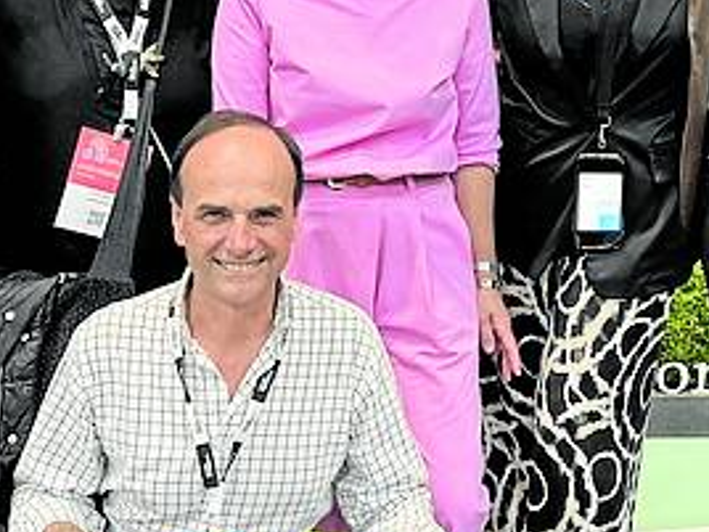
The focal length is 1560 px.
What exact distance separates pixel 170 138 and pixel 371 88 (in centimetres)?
32

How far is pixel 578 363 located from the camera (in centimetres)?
239

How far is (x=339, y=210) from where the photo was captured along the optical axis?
7.22 feet

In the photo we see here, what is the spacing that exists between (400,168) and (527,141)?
254 mm

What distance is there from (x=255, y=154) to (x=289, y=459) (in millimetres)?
412

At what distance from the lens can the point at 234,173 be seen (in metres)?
1.92

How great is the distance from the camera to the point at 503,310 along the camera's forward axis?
2369 millimetres

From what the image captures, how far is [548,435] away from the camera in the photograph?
96.3 inches

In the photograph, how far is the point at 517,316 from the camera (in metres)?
2.43

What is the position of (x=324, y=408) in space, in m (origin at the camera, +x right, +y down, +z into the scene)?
(-0.04, 0.19, 2.07)

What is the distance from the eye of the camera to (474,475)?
2293 millimetres

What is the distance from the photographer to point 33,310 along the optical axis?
85.5 inches

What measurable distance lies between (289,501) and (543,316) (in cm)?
54

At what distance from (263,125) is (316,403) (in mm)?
374

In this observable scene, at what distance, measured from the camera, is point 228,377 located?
6.77 feet

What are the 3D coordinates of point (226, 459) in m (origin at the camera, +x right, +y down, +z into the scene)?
(-0.16, 0.25, 2.06)

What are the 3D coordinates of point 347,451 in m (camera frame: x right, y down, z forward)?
(-0.01, 0.24, 2.11)

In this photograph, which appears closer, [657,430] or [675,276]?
[675,276]

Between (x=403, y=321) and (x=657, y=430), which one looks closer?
(x=403, y=321)

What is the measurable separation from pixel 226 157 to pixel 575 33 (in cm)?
62
